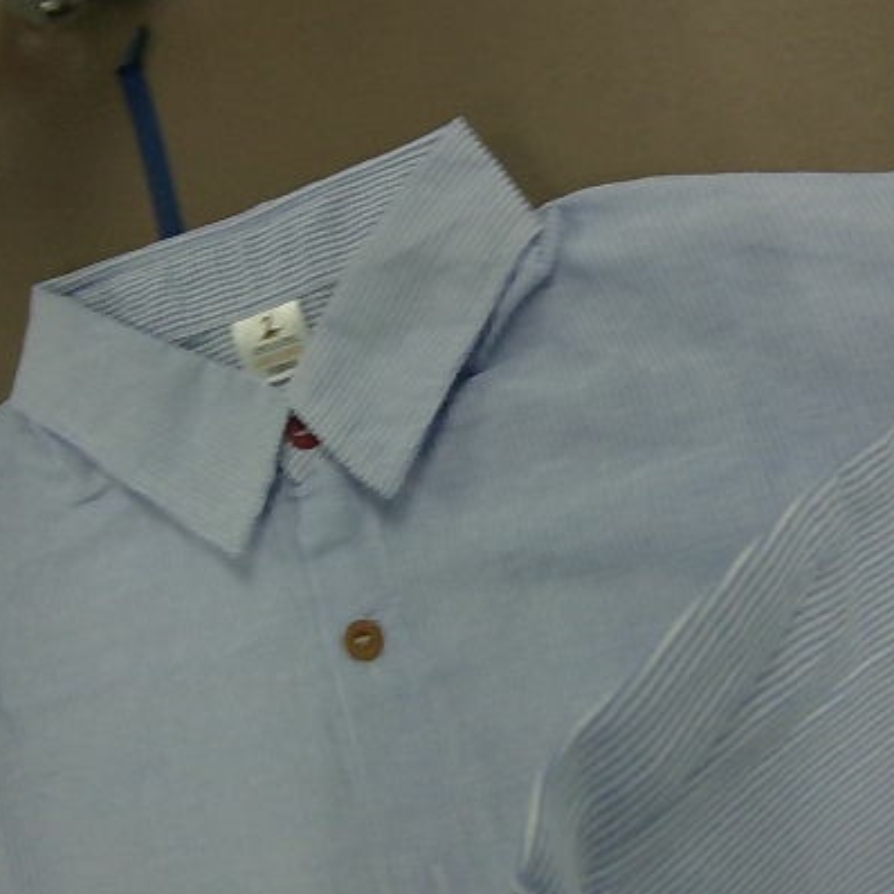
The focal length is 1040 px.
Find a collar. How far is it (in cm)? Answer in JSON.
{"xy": [418, 239], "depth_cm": 32.6}
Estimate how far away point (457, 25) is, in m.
0.347
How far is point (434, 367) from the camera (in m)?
0.323
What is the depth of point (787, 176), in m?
0.312
